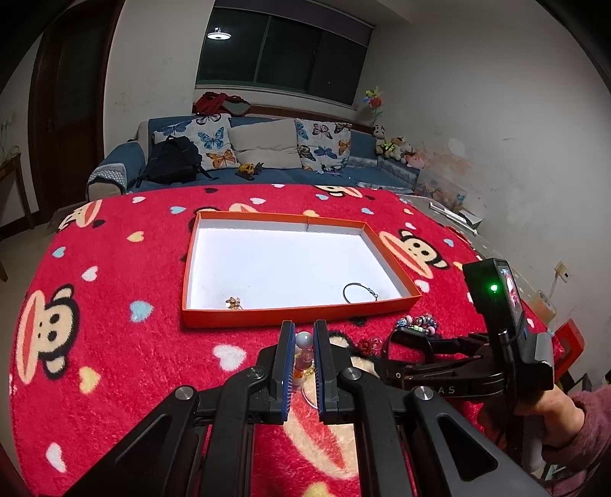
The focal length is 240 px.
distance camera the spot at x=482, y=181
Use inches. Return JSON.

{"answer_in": 60.8}

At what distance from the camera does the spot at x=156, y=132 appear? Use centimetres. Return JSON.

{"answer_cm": 122.3}

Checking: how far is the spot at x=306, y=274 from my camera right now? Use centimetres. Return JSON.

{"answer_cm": 31.9}

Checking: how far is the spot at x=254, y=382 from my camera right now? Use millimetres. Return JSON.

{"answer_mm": 71}

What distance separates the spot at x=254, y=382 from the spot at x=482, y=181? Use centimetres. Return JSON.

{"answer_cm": 229.1}

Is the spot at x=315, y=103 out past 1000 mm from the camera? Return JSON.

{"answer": true}

